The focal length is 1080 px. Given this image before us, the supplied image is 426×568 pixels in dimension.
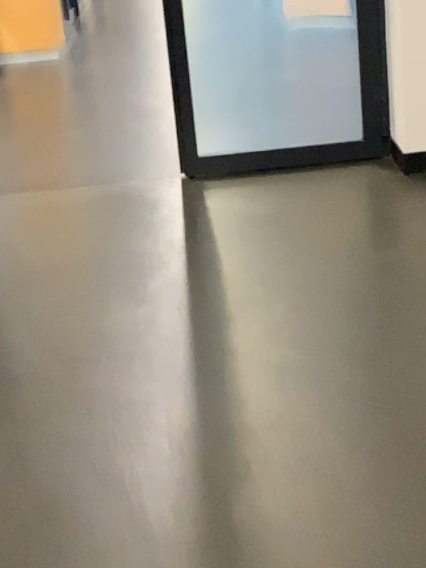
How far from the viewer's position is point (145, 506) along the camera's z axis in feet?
8.38

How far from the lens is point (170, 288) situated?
12.3 ft

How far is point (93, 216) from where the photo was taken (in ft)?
14.7

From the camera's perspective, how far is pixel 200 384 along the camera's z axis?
10.1ft

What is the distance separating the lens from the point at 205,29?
4805mm

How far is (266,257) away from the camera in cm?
391

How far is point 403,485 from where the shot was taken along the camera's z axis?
8.29 feet

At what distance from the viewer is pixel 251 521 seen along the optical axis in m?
2.46

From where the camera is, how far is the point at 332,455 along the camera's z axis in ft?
8.77
